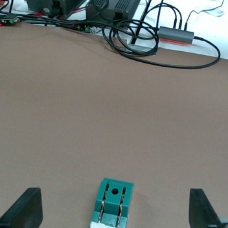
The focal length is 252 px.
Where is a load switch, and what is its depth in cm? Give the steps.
Position in the image: (108, 225)
Edges: (91, 220), (126, 227)
Size in pixels = sqrt((126 - 91)^2 + (227 - 220)^2) = 36 px
Physical size ≈ 4.2 cm
Depth = focal length * physical size / size in pixels = 252 * 4.2 / 36 = 29.4 cm
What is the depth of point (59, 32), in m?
0.653
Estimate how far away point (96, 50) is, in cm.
60.9
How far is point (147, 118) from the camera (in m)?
0.467
